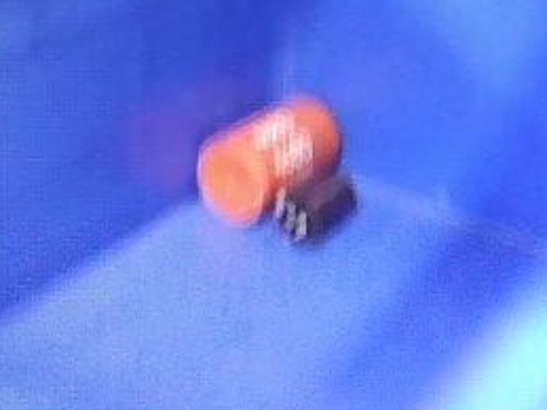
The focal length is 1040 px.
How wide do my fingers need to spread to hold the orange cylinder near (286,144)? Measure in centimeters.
4 cm
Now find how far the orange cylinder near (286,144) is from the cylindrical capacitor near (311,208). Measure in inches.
2 in
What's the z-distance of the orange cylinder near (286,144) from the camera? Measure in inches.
22 in
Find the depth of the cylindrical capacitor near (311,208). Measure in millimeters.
544 mm
